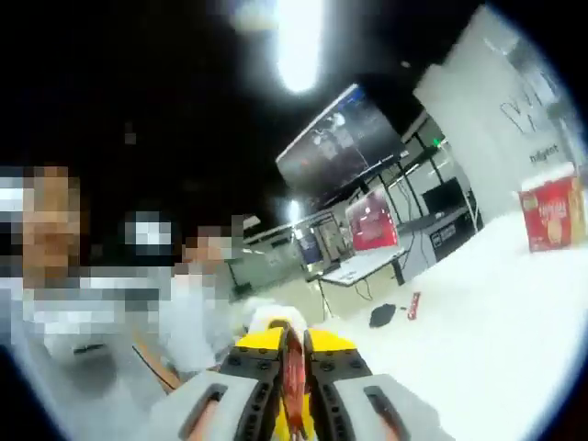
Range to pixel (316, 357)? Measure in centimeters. 7.6 centimeters
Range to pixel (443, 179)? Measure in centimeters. 276.7 centimeters
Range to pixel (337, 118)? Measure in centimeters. 66.5 centimeters
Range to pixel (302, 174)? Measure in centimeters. 89.6 centimeters
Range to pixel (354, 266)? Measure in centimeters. 72.3 centimeters
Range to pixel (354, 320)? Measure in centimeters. 54.1 centimeters
